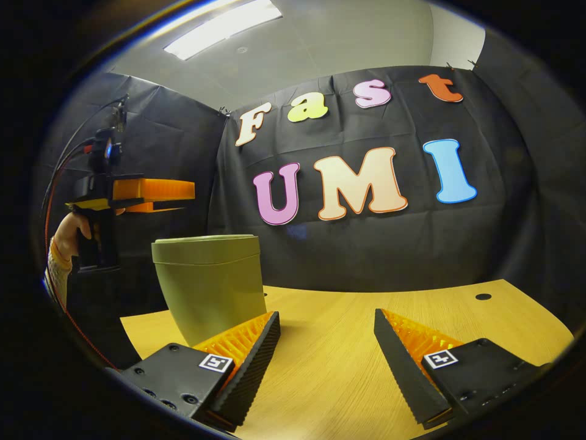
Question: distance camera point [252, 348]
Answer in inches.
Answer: That's 3.5 inches.

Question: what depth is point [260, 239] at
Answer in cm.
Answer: Roughly 107.3 centimetres from the viewpoint.

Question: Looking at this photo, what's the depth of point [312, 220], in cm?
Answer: Roughly 88.2 centimetres from the viewpoint.

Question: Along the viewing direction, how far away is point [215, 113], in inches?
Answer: I'd say 51.6 inches.

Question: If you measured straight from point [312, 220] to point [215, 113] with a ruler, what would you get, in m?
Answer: It's about 1.346 metres.

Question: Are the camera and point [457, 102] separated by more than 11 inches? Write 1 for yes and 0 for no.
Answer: 1

